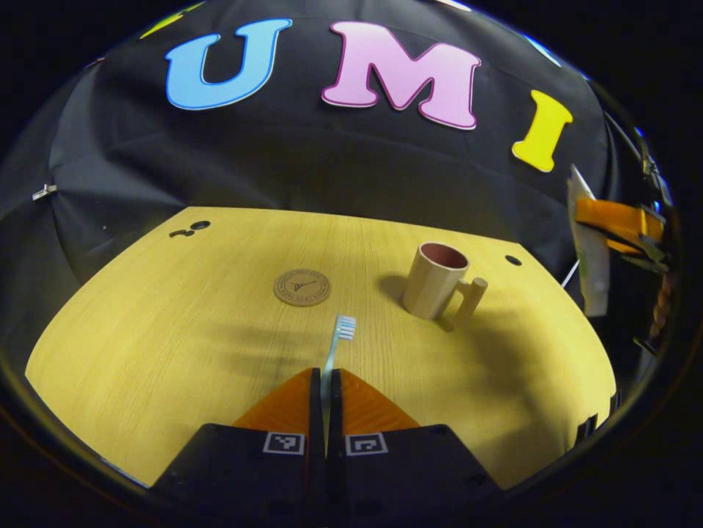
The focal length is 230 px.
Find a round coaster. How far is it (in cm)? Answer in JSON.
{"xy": [302, 287], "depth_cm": 37.6}
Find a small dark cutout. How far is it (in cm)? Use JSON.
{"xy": [203, 225], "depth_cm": 53.3}
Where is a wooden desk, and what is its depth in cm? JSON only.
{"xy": [168, 337], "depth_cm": 25.3}
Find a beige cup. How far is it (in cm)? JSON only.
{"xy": [433, 281], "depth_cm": 29.5}
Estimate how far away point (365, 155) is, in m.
0.478
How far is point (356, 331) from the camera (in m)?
0.310
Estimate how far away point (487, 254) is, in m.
0.532
